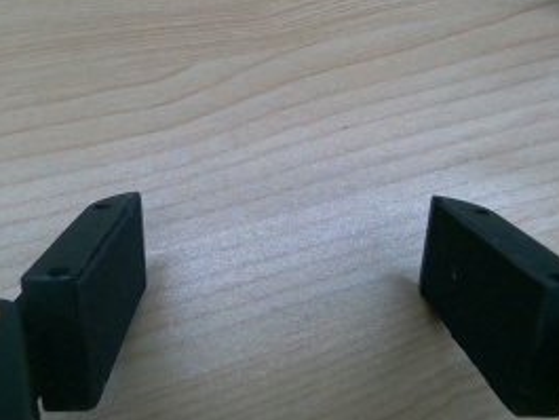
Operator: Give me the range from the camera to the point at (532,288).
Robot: about 6.5 cm
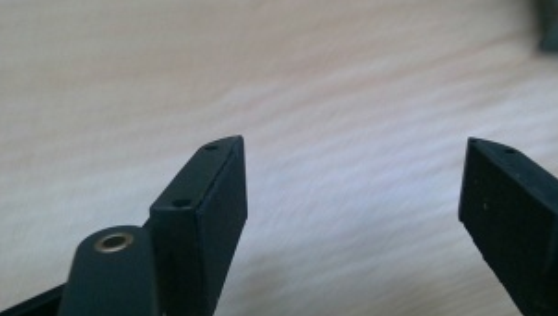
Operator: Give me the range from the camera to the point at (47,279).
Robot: about 12.9 cm
